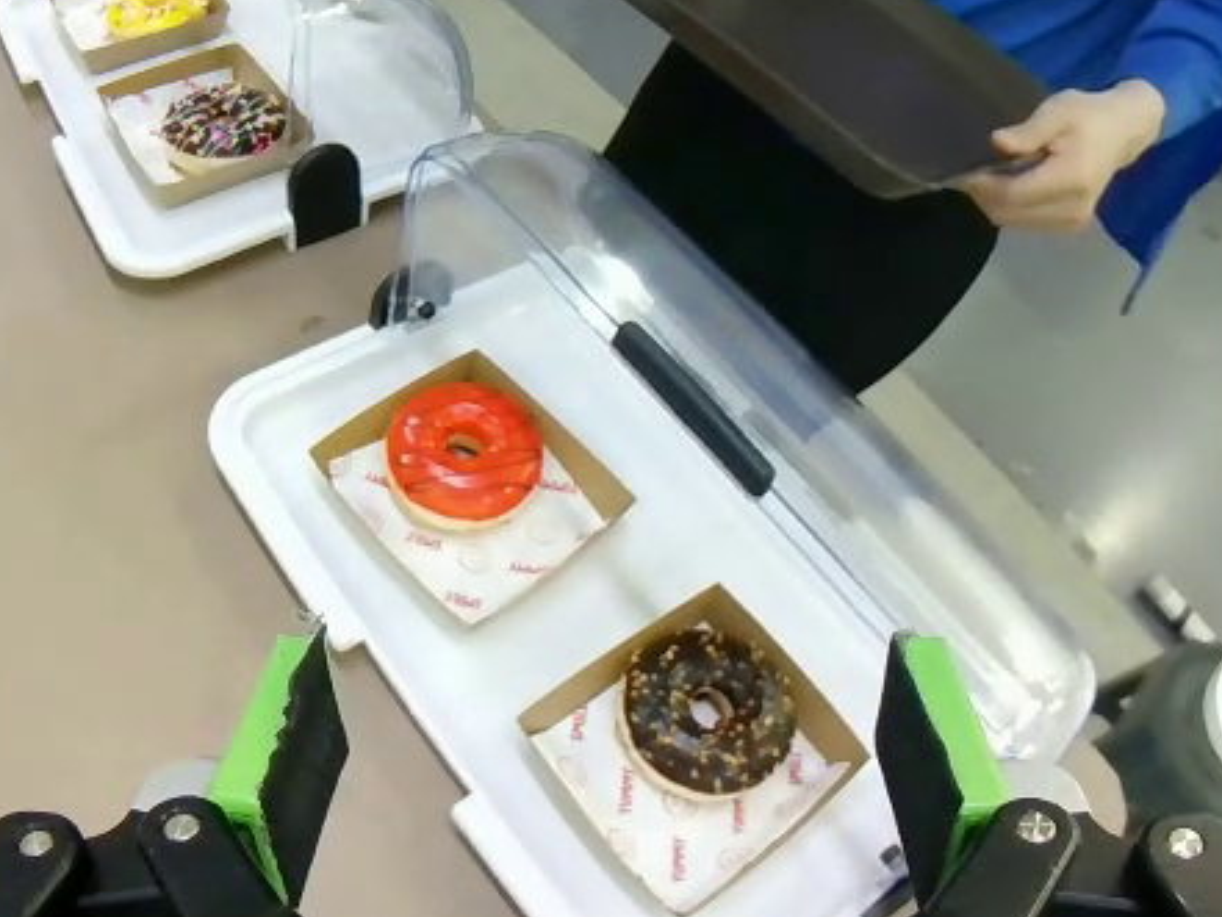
Q: Calling sorted(objects, key=lambda o: o.y) on pixel coordinates with y pointing down, which is last, the dark chocolate donut at column 694, row 666 or the red donut at column 461, row 444?
A: the dark chocolate donut
Q: If someone meant to list the red donut at column 461, row 444 and the dark chocolate donut at column 694, row 666 from left to right but mistakenly went right to left, which would they name first, the red donut at column 461, row 444 or the dark chocolate donut at column 694, row 666?
A: the dark chocolate donut
Q: If this photo were mirrored top-to-bottom, would the dark chocolate donut at column 694, row 666 appear on the left or right of the red donut at column 461, row 444?
A: right
